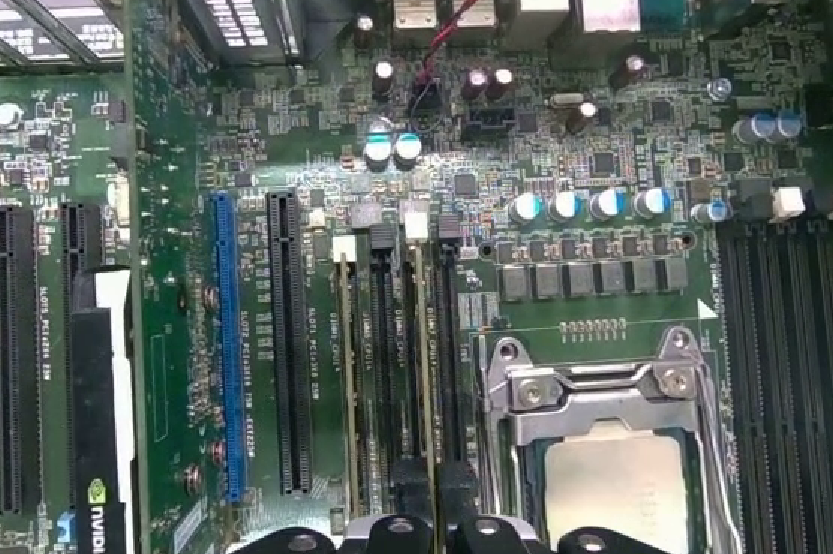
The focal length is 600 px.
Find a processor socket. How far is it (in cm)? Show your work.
Location: (621, 482)
Edges: (546, 485), (685, 489)
Apparent size = √((685 − 546)² + (489 − 485)²) = 139 px
Actual size ≈ 4.3 cm
Depth = focal length × actual size / apparent size = 600 × 4.3 / 139 = 18.6 cm
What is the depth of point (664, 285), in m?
0.190
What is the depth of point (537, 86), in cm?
19.4
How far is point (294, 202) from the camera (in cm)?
18.0
